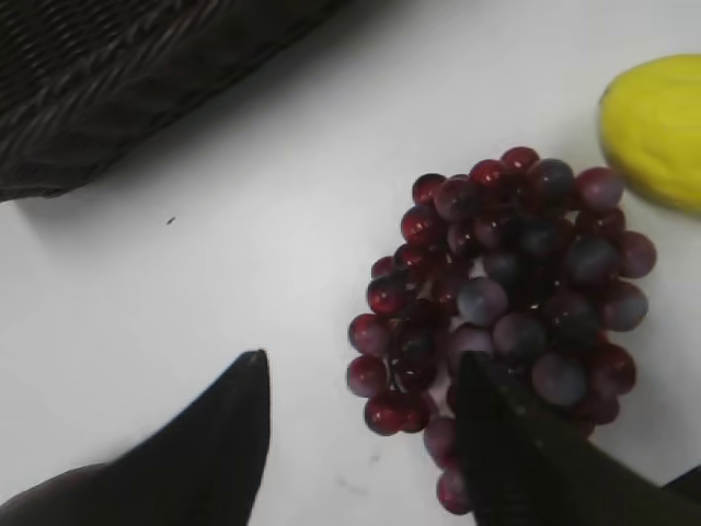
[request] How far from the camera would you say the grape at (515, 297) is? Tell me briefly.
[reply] It's about 0.227 m away.
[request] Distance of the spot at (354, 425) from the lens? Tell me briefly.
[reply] Depth: 0.278 m.
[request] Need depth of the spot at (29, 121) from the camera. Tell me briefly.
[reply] Somewhere near 0.209 m.
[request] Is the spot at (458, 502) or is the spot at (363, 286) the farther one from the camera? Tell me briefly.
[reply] The spot at (363, 286) is farther.
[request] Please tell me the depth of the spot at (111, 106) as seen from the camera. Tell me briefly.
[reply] Close to 0.224 m.
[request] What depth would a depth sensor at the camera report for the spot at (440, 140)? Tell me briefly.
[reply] Looks like 0.281 m.
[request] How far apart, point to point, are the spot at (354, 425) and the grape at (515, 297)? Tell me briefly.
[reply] I get 0.111 m.
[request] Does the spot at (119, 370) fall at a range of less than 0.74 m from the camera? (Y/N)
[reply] Y
